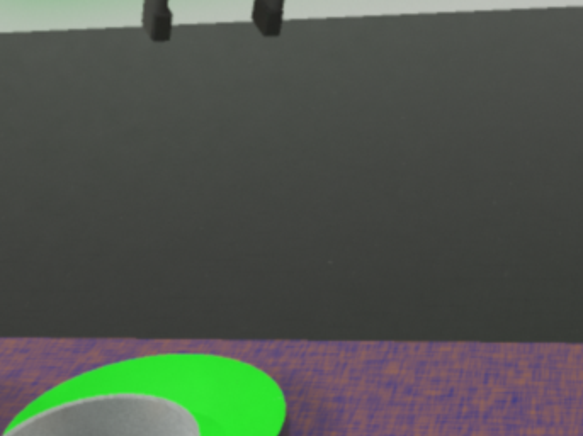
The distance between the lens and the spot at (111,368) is 67 cm.
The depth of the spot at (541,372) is 65 cm.
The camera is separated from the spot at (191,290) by 275 cm.
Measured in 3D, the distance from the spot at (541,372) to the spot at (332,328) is 186 cm.
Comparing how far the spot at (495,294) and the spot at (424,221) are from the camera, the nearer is the spot at (495,294).
